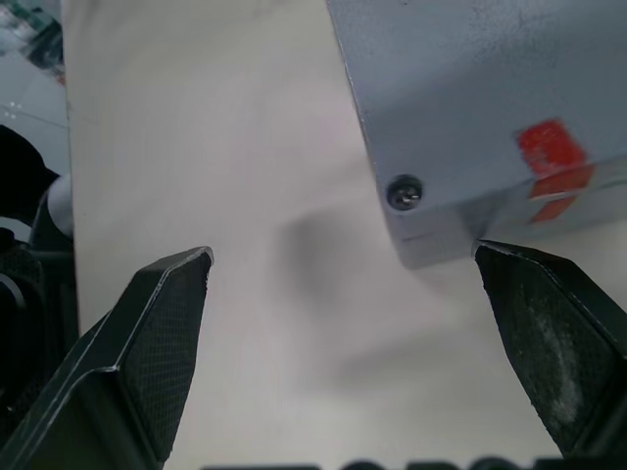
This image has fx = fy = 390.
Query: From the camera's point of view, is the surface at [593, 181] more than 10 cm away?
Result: No.
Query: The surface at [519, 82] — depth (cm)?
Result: 8.1 cm.
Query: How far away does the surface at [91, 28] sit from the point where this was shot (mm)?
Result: 246 mm.
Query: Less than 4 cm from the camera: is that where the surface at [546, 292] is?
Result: No.
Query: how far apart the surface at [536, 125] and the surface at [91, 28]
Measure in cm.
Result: 27.8 cm.
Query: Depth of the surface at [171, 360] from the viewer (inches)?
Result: 2.9 in.
